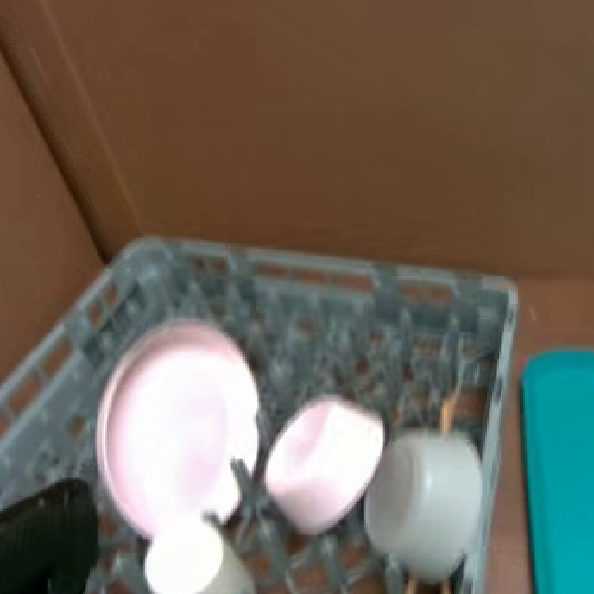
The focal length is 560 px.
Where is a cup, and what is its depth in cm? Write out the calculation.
Position in the image: (425, 486)
Endpoints: (423, 432), (423, 581)
Apparent size = 581 - 432 = 149 px
Physical size ≈ 11.1 cm
Depth = focal length · physical size / apparent size = 560 · 11.1 / 149 = 41.7 cm
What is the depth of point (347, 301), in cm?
67.9
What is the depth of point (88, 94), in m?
0.692
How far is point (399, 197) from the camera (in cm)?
72.3
